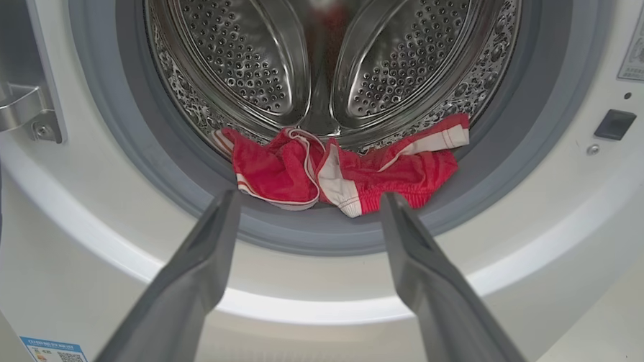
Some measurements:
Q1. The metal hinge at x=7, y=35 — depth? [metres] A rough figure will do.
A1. About 0.18 m.

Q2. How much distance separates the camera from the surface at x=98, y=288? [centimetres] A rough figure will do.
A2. 28 cm, roughly.

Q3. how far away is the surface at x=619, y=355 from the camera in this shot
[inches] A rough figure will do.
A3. It's roughly 28 in from the lens.

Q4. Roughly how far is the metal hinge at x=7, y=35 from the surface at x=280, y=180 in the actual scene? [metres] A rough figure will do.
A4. I'd say 0.20 m.

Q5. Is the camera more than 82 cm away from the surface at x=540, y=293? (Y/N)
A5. N

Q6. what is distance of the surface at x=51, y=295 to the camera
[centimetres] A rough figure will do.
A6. It's roughly 29 cm from the lens.

